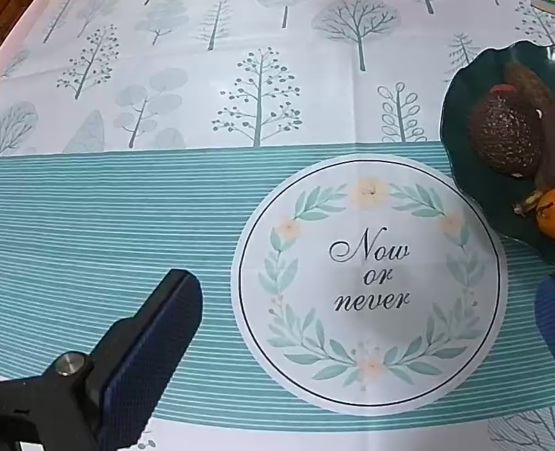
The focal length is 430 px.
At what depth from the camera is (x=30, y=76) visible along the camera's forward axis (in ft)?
1.57

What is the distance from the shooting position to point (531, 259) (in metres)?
0.28

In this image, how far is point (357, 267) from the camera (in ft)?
1.01

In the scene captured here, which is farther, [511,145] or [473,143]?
[473,143]

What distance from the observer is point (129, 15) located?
1.631ft

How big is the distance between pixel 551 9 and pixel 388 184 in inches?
12.76

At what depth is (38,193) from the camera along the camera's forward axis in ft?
1.28

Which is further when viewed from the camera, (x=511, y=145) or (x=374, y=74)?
(x=374, y=74)

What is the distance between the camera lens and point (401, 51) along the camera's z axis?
15.49 inches

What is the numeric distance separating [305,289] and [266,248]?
0.04 m

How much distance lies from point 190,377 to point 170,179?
6.62 inches

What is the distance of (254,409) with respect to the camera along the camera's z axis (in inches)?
10.92

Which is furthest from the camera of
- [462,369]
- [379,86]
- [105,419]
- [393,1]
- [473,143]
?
[393,1]

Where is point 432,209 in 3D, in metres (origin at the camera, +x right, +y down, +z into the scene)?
(0.120, -0.011, 0.316)

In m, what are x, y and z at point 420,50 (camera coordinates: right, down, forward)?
(0.143, -0.177, 0.391)

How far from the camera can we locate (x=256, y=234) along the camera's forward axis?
0.33 meters

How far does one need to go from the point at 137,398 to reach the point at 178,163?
0.31 metres

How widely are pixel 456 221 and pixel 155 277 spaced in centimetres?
23.9

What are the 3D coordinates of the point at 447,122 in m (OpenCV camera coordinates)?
(0.136, -0.082, 0.318)

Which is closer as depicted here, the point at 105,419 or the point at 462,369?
the point at 105,419

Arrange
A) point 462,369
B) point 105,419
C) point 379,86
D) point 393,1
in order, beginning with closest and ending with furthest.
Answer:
1. point 105,419
2. point 462,369
3. point 379,86
4. point 393,1

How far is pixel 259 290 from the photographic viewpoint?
1.028ft

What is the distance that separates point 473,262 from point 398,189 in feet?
0.27
